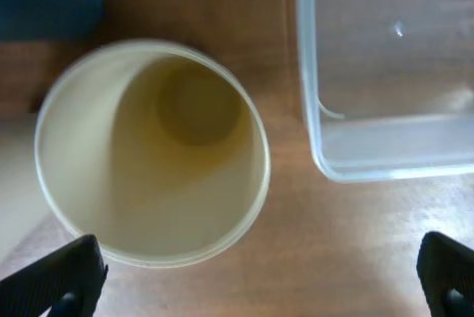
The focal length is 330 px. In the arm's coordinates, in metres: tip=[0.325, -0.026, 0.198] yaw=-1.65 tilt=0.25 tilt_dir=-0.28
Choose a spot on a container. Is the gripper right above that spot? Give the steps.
Container: at (442, 32)
Spot straight below the gripper: (256, 195)
Error right in the picture ~ 0.168 m
Error up in the picture ~ 0.081 m
Picture right, in the arm's axes = (cos(yaw), sin(yaw)) = (cos(-1.65), sin(-1.65)) = (-0.079, -0.997)
Picture up, in the arm's axes = (-sin(yaw), cos(yaw)) = (0.997, -0.079)
Move = error right * picture right + error up * picture up = 0.168 * (-0.079, -0.997) + 0.081 * (0.997, -0.079) = (0.067, -0.174) m
New position = tip + move = (0.325, -0.026) + (0.067, -0.174) = (0.392, -0.200) m
Length of the move = sqrt(0.067**2 + (-0.174)**2) = 0.186 m
Lined up (within 0.02 m)? 0.186 >= 0.02, so no
